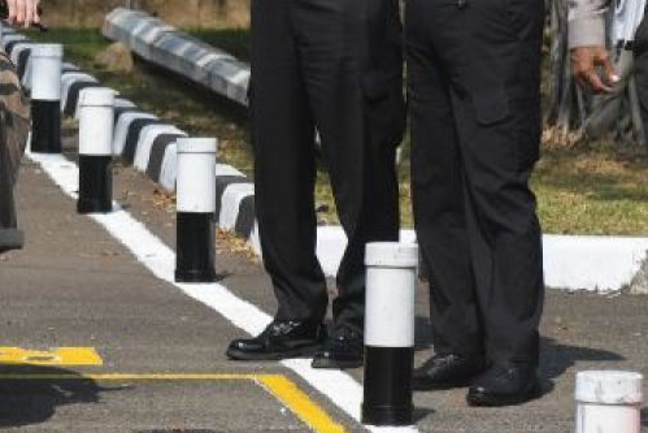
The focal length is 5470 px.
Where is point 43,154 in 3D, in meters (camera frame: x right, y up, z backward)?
(-1.41, 0.31, -27.56)

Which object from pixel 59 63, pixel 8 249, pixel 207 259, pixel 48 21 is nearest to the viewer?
pixel 8 249

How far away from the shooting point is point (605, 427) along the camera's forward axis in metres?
11.6

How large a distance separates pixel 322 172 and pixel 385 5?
8404 millimetres

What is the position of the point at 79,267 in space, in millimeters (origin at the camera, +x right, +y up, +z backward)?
(-949, -197, -21267)

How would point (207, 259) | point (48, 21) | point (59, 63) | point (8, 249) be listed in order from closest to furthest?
point (8, 249)
point (207, 259)
point (59, 63)
point (48, 21)

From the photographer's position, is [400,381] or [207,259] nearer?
[400,381]

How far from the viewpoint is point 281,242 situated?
1766 cm

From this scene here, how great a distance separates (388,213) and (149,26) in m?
16.3

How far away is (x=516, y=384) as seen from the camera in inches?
633

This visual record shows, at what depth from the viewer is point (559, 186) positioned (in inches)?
981

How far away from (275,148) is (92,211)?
641 cm

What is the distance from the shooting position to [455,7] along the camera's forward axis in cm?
1623

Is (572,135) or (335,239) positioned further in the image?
(572,135)

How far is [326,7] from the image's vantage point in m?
17.1

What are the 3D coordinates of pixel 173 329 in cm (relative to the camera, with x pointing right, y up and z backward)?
(-51, -38, -1862)

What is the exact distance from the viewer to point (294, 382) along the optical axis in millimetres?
16716

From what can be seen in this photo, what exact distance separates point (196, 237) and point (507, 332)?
4.53 metres

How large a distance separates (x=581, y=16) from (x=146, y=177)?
11.1 m

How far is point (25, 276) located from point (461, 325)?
14.2ft

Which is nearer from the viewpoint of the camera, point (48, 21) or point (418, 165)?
point (418, 165)

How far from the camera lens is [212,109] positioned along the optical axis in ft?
101

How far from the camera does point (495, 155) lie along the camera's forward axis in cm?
1625
